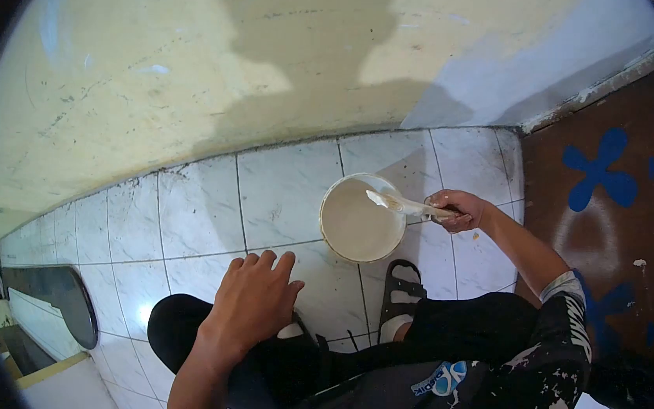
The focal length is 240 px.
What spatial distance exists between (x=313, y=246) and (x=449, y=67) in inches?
21.54

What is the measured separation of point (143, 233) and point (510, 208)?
4.291 feet

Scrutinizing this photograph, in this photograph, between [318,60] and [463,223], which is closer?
[318,60]

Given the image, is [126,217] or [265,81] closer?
[265,81]

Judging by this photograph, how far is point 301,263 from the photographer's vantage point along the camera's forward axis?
2.106 feet

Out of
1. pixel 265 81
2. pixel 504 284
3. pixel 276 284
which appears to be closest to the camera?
pixel 276 284

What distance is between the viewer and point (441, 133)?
27.90 inches

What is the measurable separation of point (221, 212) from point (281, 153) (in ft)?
0.797

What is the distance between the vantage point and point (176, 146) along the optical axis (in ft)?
1.757

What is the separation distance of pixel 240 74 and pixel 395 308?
63.5cm

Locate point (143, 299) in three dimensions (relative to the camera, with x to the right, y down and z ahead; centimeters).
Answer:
(-64.3, 32.7, 60.3)

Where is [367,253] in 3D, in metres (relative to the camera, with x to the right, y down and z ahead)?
(0.106, 0.129, 0.612)

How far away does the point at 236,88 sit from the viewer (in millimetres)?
366

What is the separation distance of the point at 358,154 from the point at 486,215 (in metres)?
0.404

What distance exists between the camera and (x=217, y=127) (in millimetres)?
505

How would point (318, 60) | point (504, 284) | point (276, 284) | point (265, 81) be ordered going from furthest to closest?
point (504, 284) > point (265, 81) > point (318, 60) > point (276, 284)

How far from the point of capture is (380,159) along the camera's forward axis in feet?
2.222

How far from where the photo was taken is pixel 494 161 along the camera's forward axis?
0.704 meters

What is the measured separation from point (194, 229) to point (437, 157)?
780 millimetres

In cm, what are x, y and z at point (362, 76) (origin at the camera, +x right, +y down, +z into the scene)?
(6.1, -23.1, 38.8)

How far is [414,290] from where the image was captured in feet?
1.966

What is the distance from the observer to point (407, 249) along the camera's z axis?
649mm

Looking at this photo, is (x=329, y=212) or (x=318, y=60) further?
(x=329, y=212)
